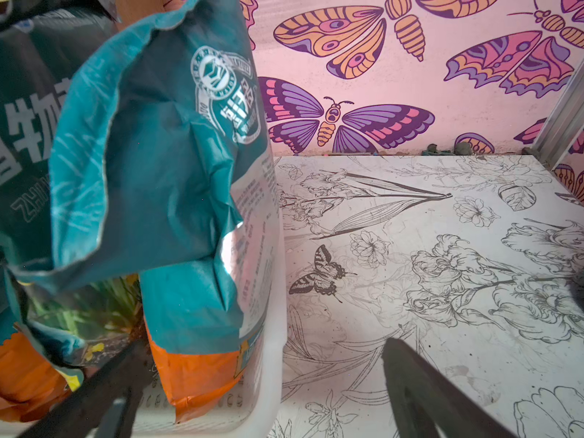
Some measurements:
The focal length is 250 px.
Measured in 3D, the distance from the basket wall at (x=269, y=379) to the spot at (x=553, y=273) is 0.37 m.
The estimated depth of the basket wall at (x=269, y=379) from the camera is 0.17 m.
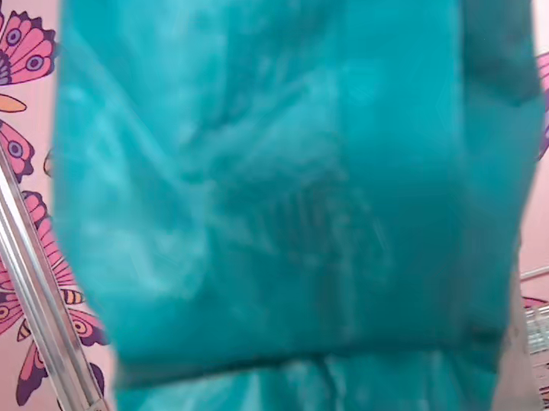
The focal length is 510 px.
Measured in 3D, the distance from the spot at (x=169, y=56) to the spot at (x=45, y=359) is 0.71 m.
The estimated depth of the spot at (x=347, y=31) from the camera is 0.05 m.
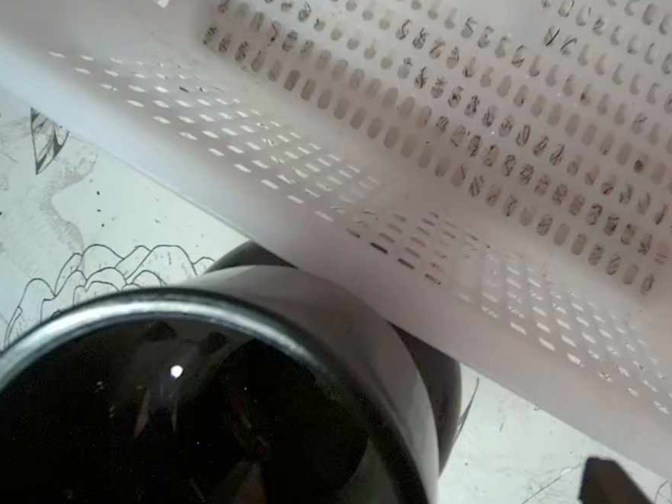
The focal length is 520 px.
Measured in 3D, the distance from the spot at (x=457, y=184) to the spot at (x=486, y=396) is 0.10 m.
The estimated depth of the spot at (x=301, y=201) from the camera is 0.17 m.
